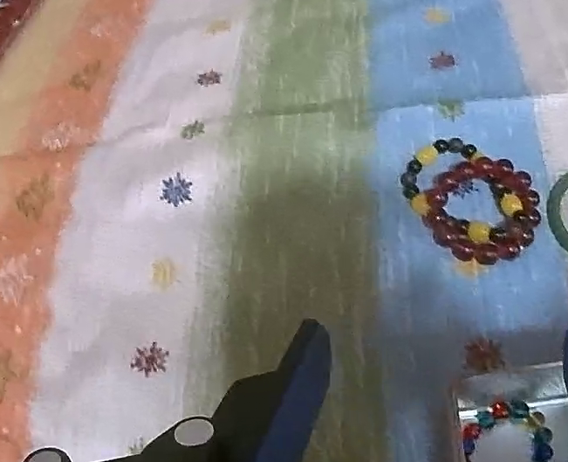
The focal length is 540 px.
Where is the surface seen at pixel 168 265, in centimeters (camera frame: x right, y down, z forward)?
(-7.3, 2.1, 33.3)

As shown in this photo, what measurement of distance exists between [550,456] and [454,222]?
0.148m

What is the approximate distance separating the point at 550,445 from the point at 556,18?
34.2 centimetres

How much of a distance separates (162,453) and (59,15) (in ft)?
1.867

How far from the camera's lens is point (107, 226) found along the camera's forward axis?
35.8 cm

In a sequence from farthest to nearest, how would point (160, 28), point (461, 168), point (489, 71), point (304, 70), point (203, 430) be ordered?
1. point (160, 28)
2. point (304, 70)
3. point (489, 71)
4. point (461, 168)
5. point (203, 430)

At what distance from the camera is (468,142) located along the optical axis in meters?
0.336

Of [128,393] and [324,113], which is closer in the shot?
[128,393]

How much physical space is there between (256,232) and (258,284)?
36 mm

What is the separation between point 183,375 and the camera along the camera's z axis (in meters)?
0.292

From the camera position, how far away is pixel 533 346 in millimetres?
262

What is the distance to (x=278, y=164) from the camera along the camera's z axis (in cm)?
35.8

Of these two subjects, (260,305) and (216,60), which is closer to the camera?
(260,305)

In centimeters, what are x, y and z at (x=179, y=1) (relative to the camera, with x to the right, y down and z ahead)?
(-11.3, -21.6, 48.6)

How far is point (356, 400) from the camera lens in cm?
26.7

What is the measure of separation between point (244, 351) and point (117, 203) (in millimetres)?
147

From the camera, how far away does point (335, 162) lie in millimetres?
351

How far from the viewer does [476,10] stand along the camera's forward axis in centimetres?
40.3

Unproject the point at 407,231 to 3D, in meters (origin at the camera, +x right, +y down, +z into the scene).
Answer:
(0.074, 0.000, 0.314)

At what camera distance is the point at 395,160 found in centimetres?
34.1

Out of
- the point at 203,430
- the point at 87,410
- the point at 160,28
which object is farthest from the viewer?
the point at 160,28

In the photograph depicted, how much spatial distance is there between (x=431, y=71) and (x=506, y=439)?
0.265 m

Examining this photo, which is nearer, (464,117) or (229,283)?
(229,283)
